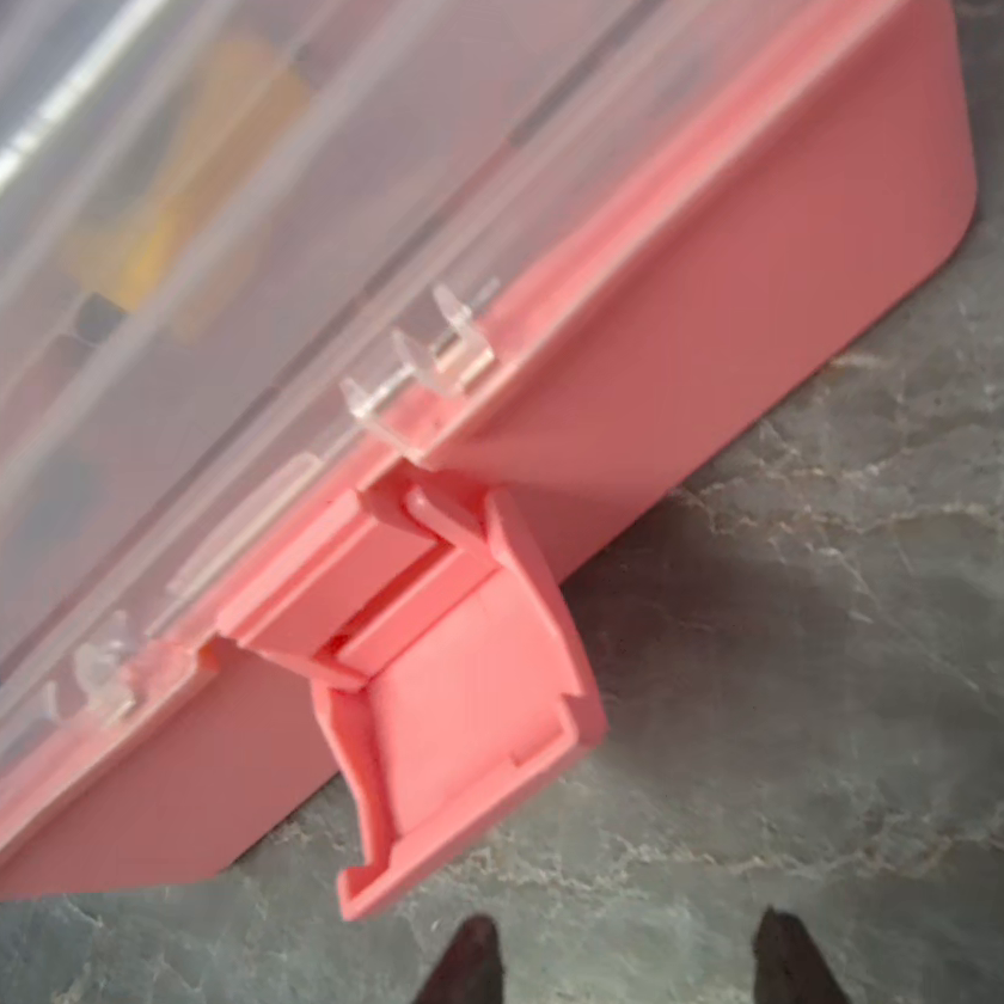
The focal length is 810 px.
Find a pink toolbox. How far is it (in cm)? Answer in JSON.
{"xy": [404, 153], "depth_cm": 8.9}
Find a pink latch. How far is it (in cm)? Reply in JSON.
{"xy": [412, 606], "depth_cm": 13.2}
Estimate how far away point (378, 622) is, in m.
0.13
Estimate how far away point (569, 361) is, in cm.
11.5
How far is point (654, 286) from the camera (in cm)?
11.3
